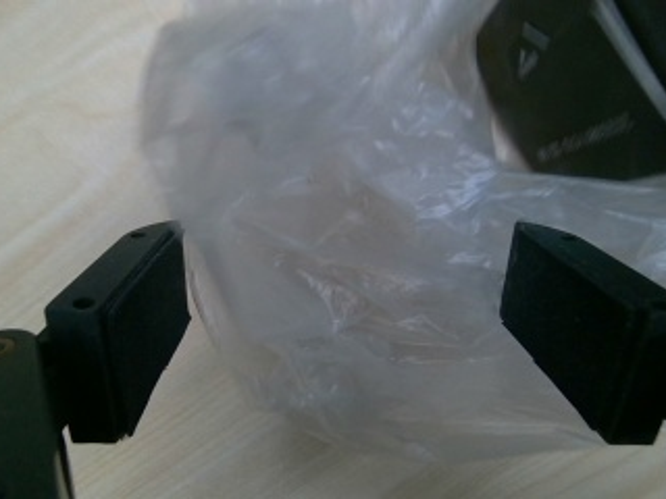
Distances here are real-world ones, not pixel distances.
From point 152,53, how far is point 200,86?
0.018 m

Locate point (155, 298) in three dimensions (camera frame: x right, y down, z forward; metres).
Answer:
(-0.034, 0.009, 0.085)

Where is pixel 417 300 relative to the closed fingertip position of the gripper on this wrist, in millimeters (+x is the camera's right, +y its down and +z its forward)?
(15, 6, -4)

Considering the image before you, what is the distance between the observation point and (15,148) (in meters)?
0.128

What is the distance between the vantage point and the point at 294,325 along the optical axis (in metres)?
0.110

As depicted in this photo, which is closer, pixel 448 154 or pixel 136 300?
pixel 136 300

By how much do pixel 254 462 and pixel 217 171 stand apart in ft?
0.273

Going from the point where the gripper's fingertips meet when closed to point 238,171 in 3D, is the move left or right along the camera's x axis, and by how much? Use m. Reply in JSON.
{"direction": "left", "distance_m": 0.029}

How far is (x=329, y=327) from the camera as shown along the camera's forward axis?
0.110m

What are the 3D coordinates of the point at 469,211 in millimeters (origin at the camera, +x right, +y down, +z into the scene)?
(32, -9, 109)

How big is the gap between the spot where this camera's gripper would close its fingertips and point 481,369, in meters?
0.040

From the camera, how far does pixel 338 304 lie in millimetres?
110

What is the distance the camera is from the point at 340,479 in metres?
0.128

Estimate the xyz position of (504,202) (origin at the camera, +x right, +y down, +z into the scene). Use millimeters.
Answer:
(40, -11, 108)

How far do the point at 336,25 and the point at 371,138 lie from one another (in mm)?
34

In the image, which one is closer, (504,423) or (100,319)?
(100,319)

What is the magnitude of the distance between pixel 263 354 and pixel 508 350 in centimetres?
6.4

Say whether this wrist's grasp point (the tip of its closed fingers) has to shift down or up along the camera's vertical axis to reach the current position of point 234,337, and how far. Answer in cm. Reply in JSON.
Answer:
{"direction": "down", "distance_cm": 1.8}

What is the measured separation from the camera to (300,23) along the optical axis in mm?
114

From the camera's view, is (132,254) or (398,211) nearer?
(132,254)

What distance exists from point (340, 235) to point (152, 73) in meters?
0.073

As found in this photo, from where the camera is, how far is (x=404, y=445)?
0.127m

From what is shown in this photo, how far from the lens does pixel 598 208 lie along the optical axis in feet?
0.346

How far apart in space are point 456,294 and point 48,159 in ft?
0.395

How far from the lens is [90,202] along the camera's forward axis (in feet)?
0.419
